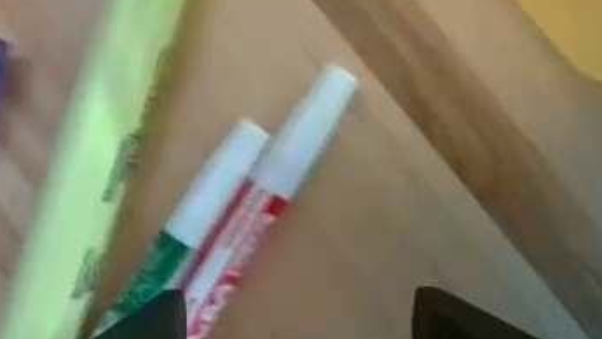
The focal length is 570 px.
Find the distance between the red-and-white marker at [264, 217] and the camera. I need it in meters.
Roughly 0.125 meters from the viewpoint.
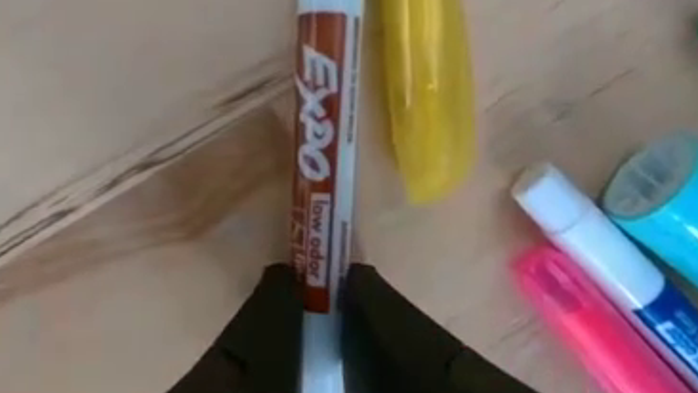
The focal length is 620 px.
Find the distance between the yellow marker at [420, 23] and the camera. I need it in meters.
Roughly 0.098 meters from the viewpoint.
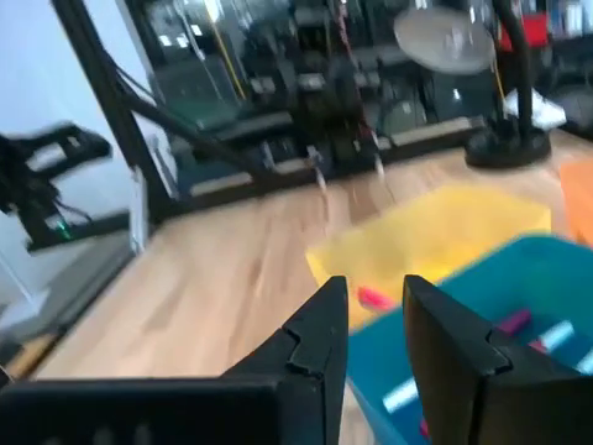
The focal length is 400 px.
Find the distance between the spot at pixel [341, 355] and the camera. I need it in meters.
Roughly 0.080 meters from the viewpoint.
